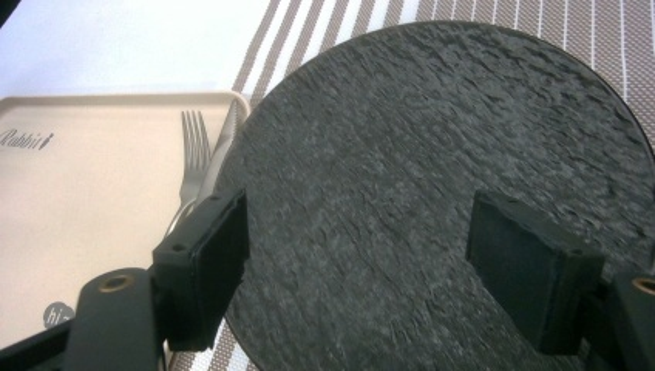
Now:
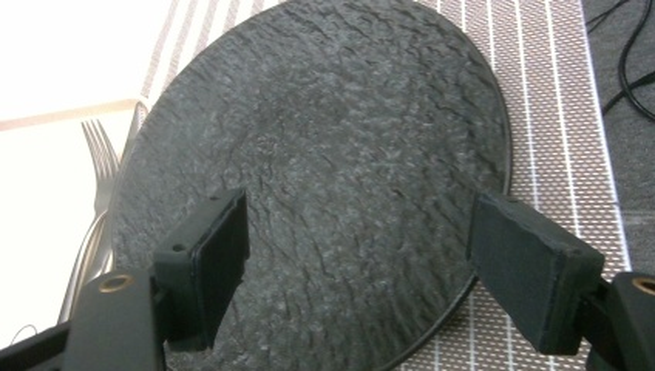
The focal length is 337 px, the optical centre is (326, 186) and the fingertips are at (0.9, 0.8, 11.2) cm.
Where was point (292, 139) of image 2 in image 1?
[400, 163]
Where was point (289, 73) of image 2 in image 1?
[400, 95]
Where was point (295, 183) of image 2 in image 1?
[402, 207]
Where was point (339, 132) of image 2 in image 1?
[452, 163]
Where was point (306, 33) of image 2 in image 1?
[424, 58]
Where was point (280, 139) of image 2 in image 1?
[386, 160]
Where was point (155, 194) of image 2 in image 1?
[251, 194]
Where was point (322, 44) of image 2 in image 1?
[439, 71]
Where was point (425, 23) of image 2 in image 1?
[563, 69]
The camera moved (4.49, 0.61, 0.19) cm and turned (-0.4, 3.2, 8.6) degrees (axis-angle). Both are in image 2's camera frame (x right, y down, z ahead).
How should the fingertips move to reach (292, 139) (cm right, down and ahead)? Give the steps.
Same point in image 1: (400, 163)
Lens distortion: small
Corrected for the turn = (400, 163) rotated by (0.4, -3.2, -8.6) degrees = (376, 152)
Shift in x = 376 - 292 = 84 px
Pixels from centre = 376 - 326 = 50 px
Depth = (focal length × move right - pixels from centre × move ahead) / shift = (337 × 4.49 - 50 × 0.19) / 84 = (1513.13 - 9.5) / 84 = 1503.63 / 84 = 17.9 cm
Right of the camera = (x - centre x) × depth / focal length = (292 - 326) × 17.9 / 337 = -1.8 cm
Down from the camera = (y - centre y) × depth / focal length = (139 - 186) × 17.9 / 337 = -2.5 cm
From the fingertips = (right, down, depth) - fingertips = (-1.8, -2.5, 17.9) - (0.9, 0.8, 11.2) = (-2.7, -3.3, 6.7) cm
Would the fingertips close on that exact spot? no
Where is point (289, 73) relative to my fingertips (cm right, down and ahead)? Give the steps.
Same point in image 1: (400, 95)
Lens distortion: small
Corrected for the turn = (400, 95) rotated by (0.4, -3.2, -8.6) degrees = (366, 85)
Shift in x = 366 - 289 = 77 px
Pixels from centre = 366 - 326 = 40 px
Depth = (focal length × move right - pixels from centre × move ahead) / shift = (337 × 4.49 - 40 × 0.19) / 77 = (1513.13 - 7.6) / 77 = 1505.53 / 77 = 19.6 cm
Right of the camera = (x - centre x) × depth / focal length = (289 - 326) × 19.6 / 337 = -2.2 cm
Down from the camera = (y - centre y) × depth / focal length = (73 - 186) × 19.6 / 337 = -6.6 cm
From the fingertips = (right, down, depth) - fingertips = (-2.2, -6.6, 19.6) - (0.9, 0.8, 11.2) = (-3.1, -7.4, 8.4) cm
Would the fingertips close on that exact spot? no
